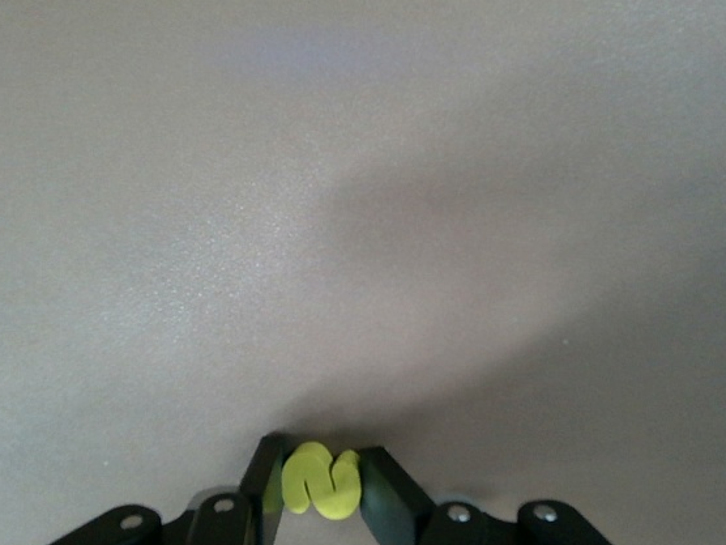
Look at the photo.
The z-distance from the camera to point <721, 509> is 0.139 metres.
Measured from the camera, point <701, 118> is 0.129 metres away.
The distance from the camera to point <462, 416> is 0.147 metres.
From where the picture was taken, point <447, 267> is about 0.143 metres away.
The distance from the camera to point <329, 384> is 0.151 metres.
